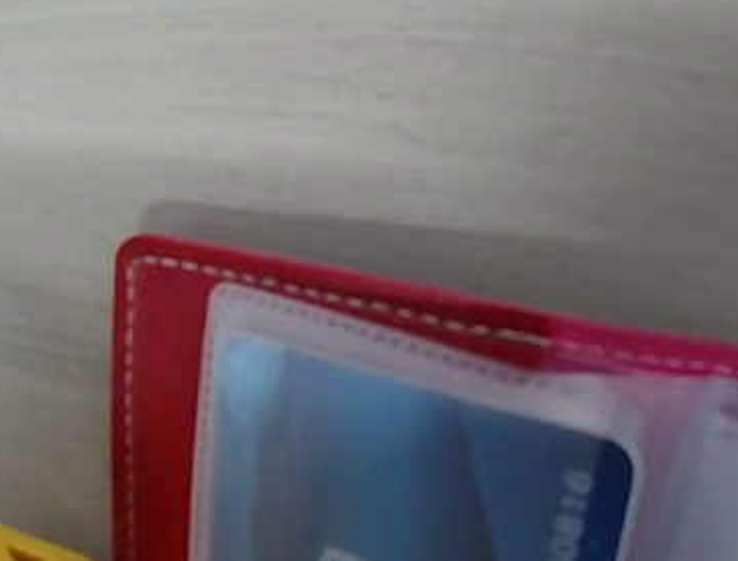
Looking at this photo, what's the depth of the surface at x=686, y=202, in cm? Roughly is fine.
about 9 centimeters
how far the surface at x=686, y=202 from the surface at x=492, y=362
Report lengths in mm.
about 29 millimeters
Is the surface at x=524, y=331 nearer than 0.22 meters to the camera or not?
yes
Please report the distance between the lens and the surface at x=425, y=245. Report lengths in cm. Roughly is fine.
about 10 centimeters
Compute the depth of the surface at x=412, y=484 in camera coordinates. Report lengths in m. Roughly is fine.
about 0.09 meters
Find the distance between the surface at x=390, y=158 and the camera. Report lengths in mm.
about 104 millimeters
